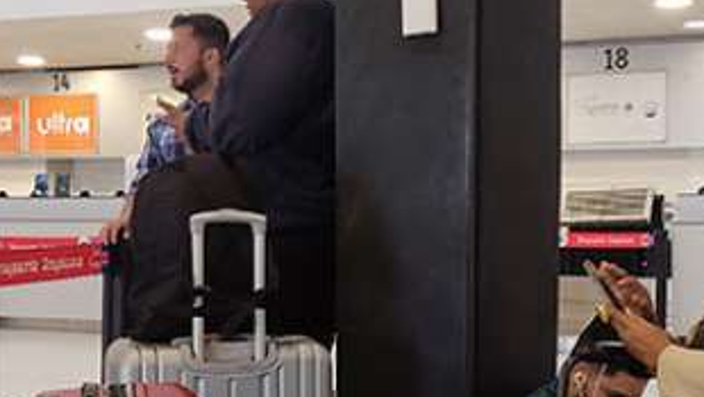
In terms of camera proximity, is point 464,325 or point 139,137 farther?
point 139,137

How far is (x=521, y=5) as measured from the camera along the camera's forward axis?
2686 mm

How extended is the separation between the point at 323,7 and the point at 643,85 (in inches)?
299

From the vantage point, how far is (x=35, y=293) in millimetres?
9905

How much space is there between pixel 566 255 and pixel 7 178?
6.51 metres

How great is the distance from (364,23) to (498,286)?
0.63 meters

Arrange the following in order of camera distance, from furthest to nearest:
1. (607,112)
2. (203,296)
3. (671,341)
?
(607,112) > (203,296) > (671,341)

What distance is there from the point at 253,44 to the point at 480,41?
511mm

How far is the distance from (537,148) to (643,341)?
3.00 ft

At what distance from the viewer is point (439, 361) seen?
253 cm

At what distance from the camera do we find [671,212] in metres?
9.14

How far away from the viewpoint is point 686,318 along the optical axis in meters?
8.39

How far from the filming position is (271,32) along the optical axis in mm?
2723

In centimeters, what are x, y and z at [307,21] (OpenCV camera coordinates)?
(-10, -39, 276)

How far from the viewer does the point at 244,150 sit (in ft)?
8.89

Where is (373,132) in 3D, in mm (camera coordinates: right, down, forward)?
(47, -140, 2636)

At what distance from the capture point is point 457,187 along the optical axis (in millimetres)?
2523

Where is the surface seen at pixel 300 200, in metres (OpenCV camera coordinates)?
(-0.11, 0.01, 2.75)

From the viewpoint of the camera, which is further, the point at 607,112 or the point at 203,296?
the point at 607,112

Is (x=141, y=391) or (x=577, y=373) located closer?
(x=141, y=391)

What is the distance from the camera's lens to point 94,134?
1190 cm

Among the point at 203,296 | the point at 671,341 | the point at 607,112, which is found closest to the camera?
the point at 671,341

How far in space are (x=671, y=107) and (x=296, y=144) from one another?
25.1 ft
